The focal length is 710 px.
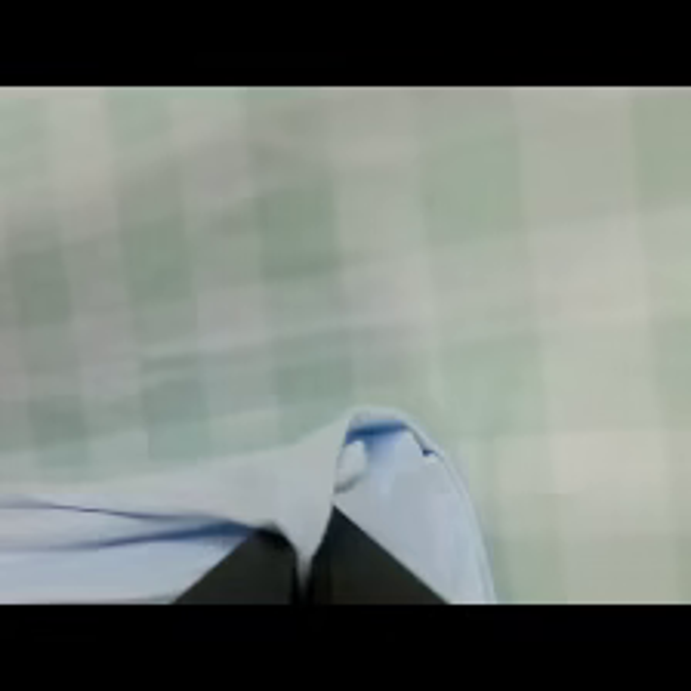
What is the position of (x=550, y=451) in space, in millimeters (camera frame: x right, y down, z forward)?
(100, 26, 281)

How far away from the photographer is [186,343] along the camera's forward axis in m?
0.35

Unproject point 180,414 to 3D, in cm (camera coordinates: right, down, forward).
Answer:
(-5.9, 1.5, 35.1)

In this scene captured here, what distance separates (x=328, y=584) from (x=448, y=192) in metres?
0.20

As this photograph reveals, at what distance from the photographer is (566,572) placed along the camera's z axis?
281 mm

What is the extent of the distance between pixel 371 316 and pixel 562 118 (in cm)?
10.7

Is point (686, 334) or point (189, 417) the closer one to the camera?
point (686, 334)

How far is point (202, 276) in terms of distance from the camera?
341 millimetres

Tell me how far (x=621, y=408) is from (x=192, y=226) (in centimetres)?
20.6

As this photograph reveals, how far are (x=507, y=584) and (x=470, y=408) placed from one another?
0.243ft

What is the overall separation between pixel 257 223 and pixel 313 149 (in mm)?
41

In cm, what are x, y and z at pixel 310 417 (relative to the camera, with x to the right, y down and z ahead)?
(0.5, 1.5, 32.3)

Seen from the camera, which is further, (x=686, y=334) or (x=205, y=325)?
(x=205, y=325)

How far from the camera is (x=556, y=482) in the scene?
28.1 cm

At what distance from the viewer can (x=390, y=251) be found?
0.30m

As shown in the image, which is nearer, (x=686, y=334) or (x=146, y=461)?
(x=686, y=334)

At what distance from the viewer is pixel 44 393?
0.39 m

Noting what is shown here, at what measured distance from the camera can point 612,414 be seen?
0.27 meters

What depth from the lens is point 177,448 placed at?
354 millimetres

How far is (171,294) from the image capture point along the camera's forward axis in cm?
34.8

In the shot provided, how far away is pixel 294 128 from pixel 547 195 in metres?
0.11
